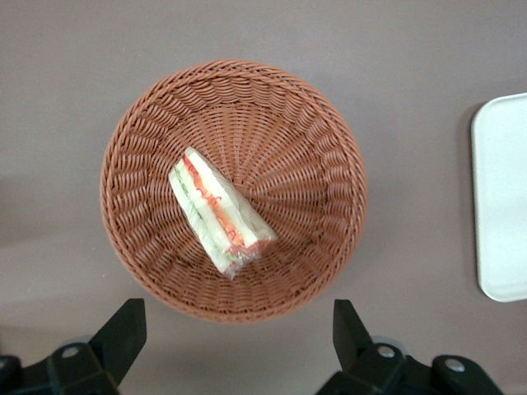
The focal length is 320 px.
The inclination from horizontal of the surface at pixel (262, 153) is 4°.
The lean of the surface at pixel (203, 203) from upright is 47°.
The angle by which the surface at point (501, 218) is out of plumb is 90°.
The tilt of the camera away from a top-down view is 10°.
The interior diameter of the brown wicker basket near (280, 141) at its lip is 0.271m.
